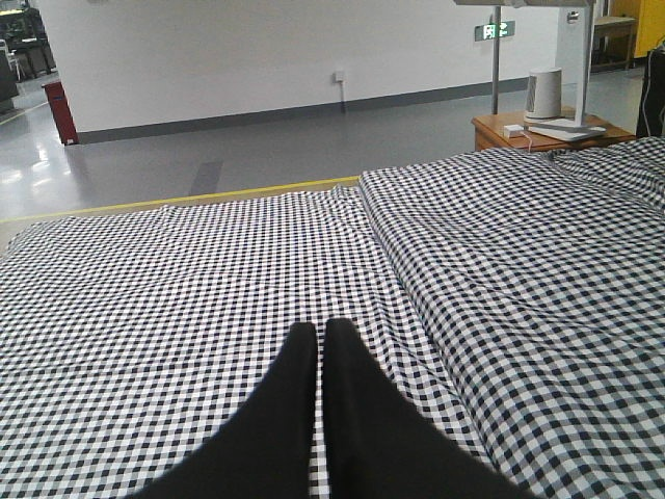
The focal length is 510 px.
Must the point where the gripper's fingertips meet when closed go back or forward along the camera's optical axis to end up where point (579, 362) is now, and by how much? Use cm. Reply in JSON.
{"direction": "forward", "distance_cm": 50.9}

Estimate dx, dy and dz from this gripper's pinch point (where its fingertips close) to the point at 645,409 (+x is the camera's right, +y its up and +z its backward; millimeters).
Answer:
(347, -165, -433)

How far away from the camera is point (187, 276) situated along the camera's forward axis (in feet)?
3.654

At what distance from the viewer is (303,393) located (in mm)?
86

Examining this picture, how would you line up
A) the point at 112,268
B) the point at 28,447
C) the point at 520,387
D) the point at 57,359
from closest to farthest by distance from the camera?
the point at 520,387 < the point at 28,447 < the point at 57,359 < the point at 112,268

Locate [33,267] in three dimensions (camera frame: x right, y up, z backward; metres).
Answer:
(-0.694, -0.099, -1.255)

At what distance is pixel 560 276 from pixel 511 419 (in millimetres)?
340

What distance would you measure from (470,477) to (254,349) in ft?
2.741

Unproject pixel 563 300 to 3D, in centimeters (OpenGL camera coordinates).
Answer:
(37.0, -11.3, -78.8)

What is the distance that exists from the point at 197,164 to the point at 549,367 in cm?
326.7

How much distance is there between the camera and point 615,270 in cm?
83.6

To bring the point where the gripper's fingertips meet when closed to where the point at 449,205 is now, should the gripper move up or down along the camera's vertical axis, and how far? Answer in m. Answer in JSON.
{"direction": "up", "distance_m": 0.080}

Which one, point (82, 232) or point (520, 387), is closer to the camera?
point (520, 387)

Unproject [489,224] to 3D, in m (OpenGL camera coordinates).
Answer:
(0.352, 0.006, -1.074)

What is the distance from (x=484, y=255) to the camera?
0.935m

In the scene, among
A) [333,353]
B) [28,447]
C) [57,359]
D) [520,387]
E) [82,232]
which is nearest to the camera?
[333,353]

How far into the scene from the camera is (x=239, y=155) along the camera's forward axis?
147.22 inches

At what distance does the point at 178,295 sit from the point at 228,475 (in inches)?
40.31

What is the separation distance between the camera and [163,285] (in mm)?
1091

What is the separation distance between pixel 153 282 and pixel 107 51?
3.695 metres

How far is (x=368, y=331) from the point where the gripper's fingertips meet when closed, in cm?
78.4

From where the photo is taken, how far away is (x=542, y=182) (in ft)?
4.051

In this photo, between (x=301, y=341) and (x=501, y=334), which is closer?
(x=301, y=341)

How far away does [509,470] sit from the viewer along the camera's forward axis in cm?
55.5

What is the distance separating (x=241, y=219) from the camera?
137.2 centimetres

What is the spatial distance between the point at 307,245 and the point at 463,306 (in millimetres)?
465

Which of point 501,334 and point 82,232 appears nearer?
point 501,334
